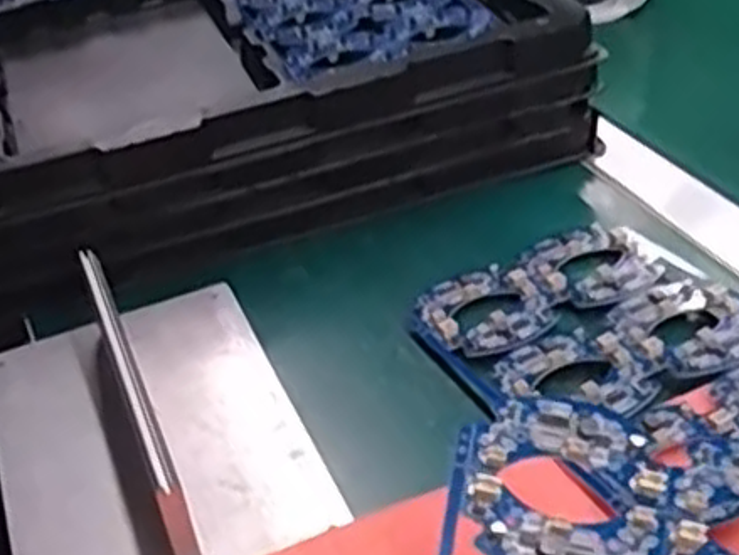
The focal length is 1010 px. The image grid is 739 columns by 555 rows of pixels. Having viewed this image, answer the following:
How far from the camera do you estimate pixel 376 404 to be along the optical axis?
1.596ft

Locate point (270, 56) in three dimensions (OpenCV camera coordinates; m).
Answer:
(-0.060, -0.132, 0.608)

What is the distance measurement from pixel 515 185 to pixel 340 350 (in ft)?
0.57

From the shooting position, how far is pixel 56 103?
2.137 ft

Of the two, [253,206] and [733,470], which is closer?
[733,470]

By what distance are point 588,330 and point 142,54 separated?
1.223 feet

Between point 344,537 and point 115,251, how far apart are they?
0.777 feet

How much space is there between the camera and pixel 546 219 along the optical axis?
0.61 metres

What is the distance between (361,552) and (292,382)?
0.13 meters

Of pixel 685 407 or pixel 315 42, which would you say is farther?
pixel 315 42

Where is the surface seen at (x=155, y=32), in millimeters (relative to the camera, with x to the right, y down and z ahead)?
(-154, -175, 722)

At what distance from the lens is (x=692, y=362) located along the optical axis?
1.544 ft

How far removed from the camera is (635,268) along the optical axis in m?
0.54

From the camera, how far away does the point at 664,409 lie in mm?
446

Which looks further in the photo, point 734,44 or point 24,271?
point 734,44

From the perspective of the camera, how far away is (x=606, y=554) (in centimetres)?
32.3

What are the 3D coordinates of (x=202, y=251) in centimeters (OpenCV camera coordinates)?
(-9.7, -1.5, 57.8)

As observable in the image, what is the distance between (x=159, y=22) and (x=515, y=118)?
285 mm

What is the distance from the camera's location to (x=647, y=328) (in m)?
0.49

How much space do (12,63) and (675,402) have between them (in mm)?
491

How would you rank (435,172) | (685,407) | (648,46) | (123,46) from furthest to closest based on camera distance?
(648,46) > (123,46) > (435,172) > (685,407)

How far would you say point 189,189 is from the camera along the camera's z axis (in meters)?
0.56

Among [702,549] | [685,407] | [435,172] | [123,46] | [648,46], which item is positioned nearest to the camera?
[702,549]
